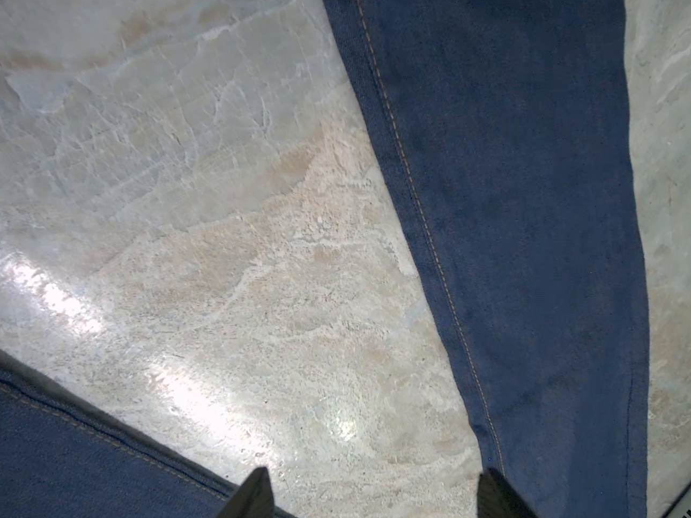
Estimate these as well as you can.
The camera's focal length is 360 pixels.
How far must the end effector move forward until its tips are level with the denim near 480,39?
~153 millimeters
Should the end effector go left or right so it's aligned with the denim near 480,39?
right
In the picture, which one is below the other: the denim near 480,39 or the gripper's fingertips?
the gripper's fingertips
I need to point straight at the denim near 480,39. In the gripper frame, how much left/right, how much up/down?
right 54 millimeters / up 105 millimeters
